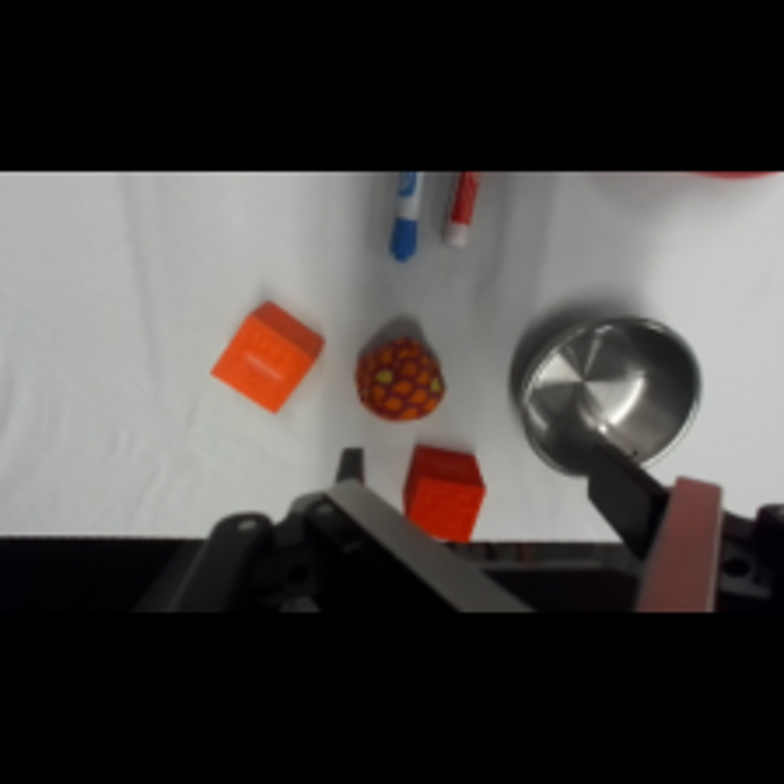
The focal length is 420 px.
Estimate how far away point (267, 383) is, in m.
0.311
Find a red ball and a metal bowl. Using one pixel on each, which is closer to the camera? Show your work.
Red ball: at (400, 376), depth ≈ 31.4 cm
Metal bowl: at (603, 390), depth ≈ 36.6 cm
Depths: 31.4 < 36.6
Answer: red ball
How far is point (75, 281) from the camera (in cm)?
33.1
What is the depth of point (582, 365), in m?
0.358
